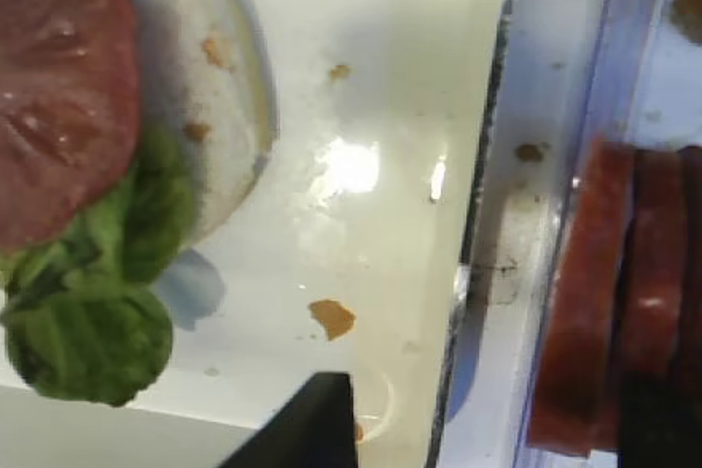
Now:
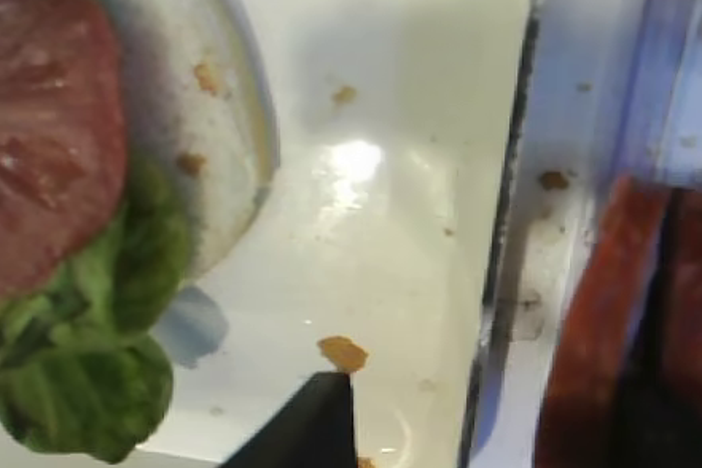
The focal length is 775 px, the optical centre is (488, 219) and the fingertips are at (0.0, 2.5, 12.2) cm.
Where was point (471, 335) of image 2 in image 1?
[450, 293]
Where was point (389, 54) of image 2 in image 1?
[380, 34]
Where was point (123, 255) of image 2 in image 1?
[132, 213]
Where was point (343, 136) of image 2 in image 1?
[337, 110]
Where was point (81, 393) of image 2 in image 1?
[88, 343]
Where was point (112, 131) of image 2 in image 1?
[127, 96]
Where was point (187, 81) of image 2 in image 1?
[195, 55]
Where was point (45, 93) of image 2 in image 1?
[67, 60]
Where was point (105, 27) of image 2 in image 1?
[124, 2]
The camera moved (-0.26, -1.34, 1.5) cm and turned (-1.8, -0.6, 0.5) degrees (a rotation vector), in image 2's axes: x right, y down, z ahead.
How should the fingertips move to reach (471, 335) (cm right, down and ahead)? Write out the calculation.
In image 1: (450, 293)
Lens distortion: small
Corrected for the turn = (450, 293) rotated by (1.8, 0.6, -0.5) degrees = (459, 269)
Parallax in y = 269 - 335 = -66 px
Pixels from centre = 269 - 219 = 50 px
Depth = (focal length × move down - pixels from centre × move ahead) / parallax = (775 × (-1.34) - 50 × 1.5) / (-66) = (-1038.5 - 75) / (-66) = -1113.5 / (-66) = 16.9 cm
Right of the camera = (x - centre x) × depth / focal length = (471 - 488) × 16.9 / 775 = -0.4 cm
Down from the camera = (y - centre y) × depth / focal length = (335 - 219) × 16.9 / 775 = 2.5 cm
Offset = (right, down, depth) - fingertips = (-0.4, 2.5, 16.9) - (0.0, 2.5, 12.2) = (-0.4, 0.0, 4.7) cm
Between the fingers? no
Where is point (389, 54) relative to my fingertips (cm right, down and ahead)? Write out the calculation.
In image 1: (380, 34)
Lens distortion: small
Corrected for the turn = (380, 34) rotated by (1.8, 0.6, -0.5) degrees = (386, 9)
Parallax in y = 9 - 54 = -45 px
Pixels from centre = 9 - 219 = -210 px
Depth = (focal length × move down - pixels from centre × move ahead) / parallax = (775 × (-1.34) - (-210) × 1.5) / (-45) = (-1038.5 - (-315)) / (-45) = -723.5 / (-45) = 16.1 cm
Right of the camera = (x - centre x) × depth / focal length = (389 - 488) × 16.1 / 775 = -2.1 cm
Down from the camera = (y - centre y) × depth / focal length = (54 - 219) × 16.1 / 775 = -3.4 cm
Offset = (right, down, depth) - fingertips = (-2.1, -3.4, 16.1) - (0.0, 2.5, 12.2) = (-2.1, -5.9, 3.9) cm
Between the fingers? no
